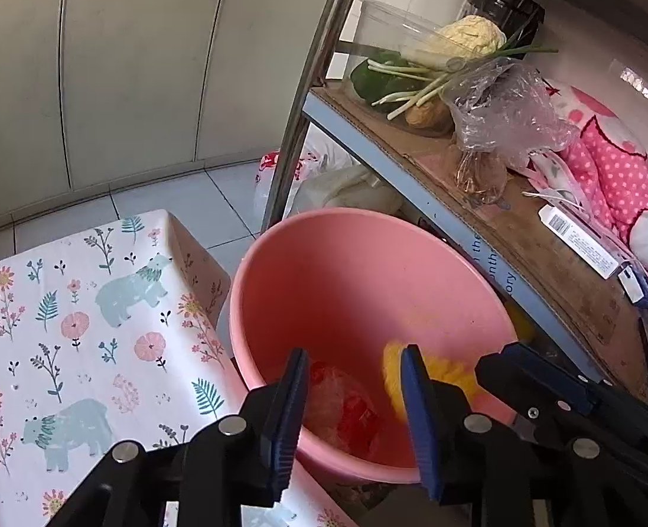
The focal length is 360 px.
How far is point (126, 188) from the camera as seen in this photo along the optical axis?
0.963m

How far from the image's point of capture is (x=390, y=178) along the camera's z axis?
18.26 inches

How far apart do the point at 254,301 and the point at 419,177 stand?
265 millimetres

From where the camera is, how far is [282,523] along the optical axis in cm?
16.6

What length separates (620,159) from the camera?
1.380 feet

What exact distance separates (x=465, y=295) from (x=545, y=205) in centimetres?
25.9

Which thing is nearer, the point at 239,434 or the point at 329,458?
the point at 239,434

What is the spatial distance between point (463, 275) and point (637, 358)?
0.250 metres

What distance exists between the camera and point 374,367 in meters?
0.407

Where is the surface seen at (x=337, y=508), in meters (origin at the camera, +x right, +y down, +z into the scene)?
(0.005, 0.148, 0.184)

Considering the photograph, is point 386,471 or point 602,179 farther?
point 602,179

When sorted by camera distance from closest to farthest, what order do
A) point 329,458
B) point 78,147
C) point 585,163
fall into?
1. point 329,458
2. point 585,163
3. point 78,147

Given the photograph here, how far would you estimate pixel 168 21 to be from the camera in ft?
2.190

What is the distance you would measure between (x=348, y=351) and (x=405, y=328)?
0.077 meters

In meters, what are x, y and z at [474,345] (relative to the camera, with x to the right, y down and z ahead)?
(0.135, 0.075, 0.303)

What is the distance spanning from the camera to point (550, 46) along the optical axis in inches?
20.56

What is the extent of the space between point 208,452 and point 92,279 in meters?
0.223

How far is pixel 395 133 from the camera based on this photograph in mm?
465

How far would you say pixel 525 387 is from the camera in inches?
5.47

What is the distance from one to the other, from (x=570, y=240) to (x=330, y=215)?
0.321 m

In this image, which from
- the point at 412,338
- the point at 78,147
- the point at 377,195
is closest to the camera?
the point at 412,338

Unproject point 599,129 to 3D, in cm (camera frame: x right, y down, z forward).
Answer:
(45.4, -22.8, 44.9)

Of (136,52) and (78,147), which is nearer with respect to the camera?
(136,52)
